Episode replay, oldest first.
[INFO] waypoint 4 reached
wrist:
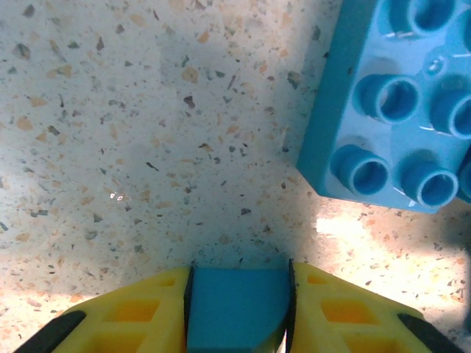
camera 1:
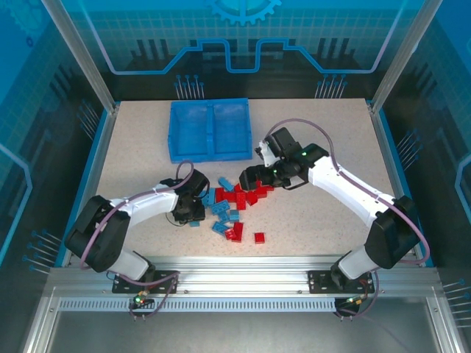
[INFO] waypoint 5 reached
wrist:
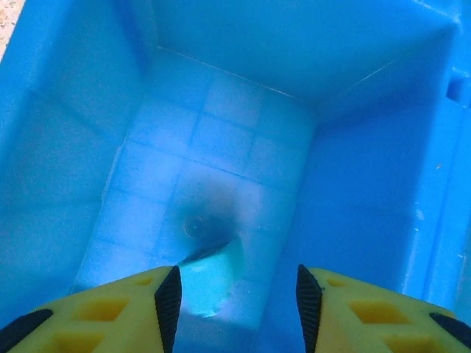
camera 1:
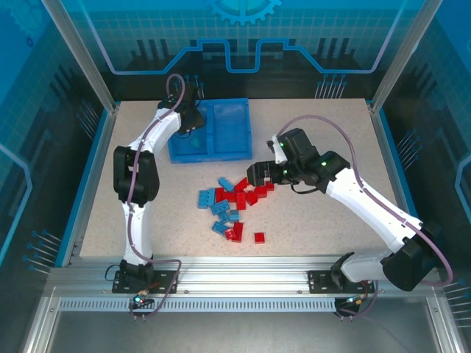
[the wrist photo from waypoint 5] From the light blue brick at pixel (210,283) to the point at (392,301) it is 116 millimetres.
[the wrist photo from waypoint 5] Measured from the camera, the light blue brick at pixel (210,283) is 165 millimetres away.
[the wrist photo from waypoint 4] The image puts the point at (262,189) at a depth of 85 millimetres.
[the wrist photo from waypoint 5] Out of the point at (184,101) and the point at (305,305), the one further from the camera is the point at (184,101).
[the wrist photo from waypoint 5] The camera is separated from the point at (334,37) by 133 millimetres.
